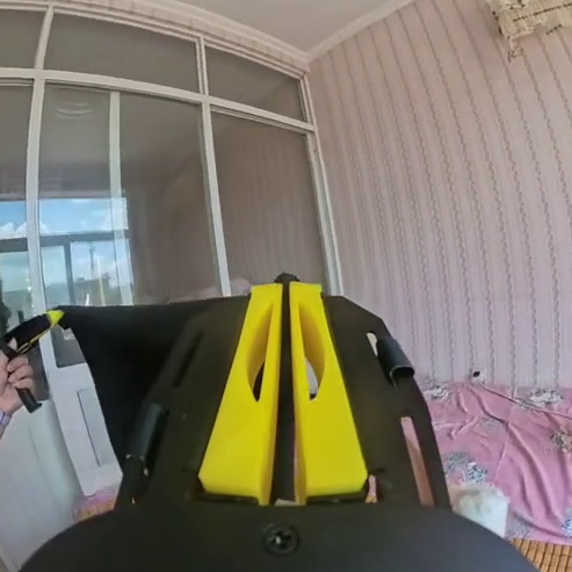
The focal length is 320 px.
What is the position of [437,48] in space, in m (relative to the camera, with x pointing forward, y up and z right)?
(1.451, 1.359, 0.874)

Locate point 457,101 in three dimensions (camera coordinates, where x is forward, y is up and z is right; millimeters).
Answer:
(1459, 999, 935)

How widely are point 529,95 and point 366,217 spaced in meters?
1.218

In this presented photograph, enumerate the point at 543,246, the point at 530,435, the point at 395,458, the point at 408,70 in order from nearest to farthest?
the point at 395,458 < the point at 530,435 < the point at 543,246 < the point at 408,70

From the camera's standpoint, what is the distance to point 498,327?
1502 millimetres

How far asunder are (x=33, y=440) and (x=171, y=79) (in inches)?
77.50

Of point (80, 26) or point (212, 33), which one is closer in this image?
point (80, 26)

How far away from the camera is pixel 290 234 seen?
216.7 centimetres

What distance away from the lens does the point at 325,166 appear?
7.322 ft

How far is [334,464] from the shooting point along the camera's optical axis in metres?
0.061

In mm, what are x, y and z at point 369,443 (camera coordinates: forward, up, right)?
(64, -34, 18)

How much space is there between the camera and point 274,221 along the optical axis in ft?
6.886

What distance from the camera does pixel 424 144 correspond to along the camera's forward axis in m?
1.668

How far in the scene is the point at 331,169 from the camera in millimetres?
2201

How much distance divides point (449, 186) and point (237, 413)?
187.0 centimetres

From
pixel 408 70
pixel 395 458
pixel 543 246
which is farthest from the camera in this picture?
pixel 408 70

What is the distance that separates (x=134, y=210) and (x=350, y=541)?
1724mm

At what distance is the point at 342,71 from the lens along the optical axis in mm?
1976

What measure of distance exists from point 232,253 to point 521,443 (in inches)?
67.57

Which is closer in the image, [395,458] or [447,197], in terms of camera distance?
[395,458]

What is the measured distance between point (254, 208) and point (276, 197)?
0.192m

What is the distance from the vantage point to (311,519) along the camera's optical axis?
0.047 metres
